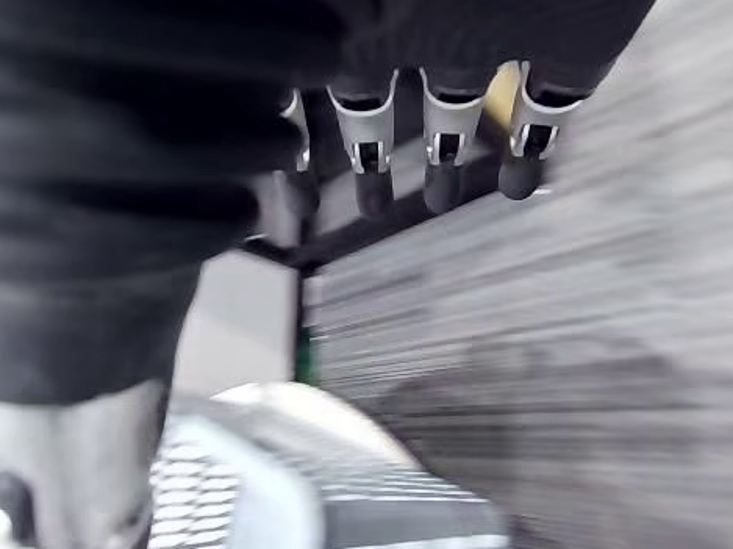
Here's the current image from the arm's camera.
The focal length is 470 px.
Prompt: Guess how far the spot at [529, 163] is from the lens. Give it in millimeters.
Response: ~155 millimeters

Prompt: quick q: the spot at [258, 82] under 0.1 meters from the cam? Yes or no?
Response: yes

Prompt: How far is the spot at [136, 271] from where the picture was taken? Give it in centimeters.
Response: ~6.4 centimeters

